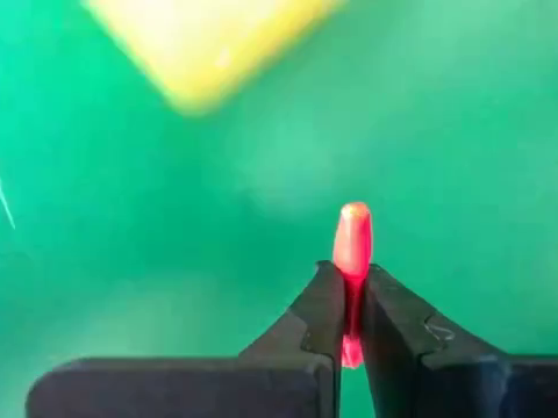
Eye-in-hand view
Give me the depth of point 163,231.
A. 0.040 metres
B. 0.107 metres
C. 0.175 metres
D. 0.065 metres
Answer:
C. 0.175 metres
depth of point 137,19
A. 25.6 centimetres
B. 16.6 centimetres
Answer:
B. 16.6 centimetres
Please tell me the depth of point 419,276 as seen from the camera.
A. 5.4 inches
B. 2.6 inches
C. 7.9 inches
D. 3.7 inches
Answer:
C. 7.9 inches
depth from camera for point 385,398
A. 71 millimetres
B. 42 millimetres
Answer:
A. 71 millimetres
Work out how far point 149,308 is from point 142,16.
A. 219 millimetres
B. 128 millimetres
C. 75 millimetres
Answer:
B. 128 millimetres
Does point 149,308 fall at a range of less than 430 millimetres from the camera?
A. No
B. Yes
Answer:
B. Yes
